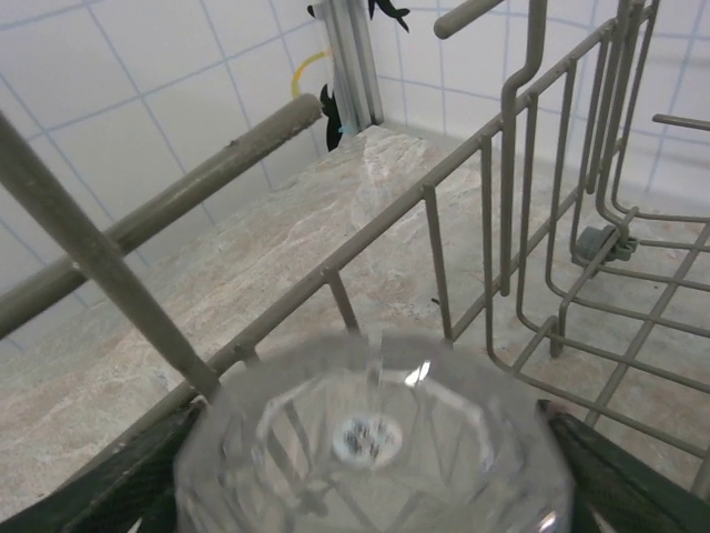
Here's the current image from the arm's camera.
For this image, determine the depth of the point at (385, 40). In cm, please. 48.5 cm
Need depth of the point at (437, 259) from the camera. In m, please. 0.148 m
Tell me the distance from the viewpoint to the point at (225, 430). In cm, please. 9.6 cm
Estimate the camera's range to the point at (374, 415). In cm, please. 10.5 cm
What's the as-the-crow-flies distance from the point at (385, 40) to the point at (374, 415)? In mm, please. 479 mm
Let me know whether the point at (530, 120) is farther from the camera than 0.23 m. No
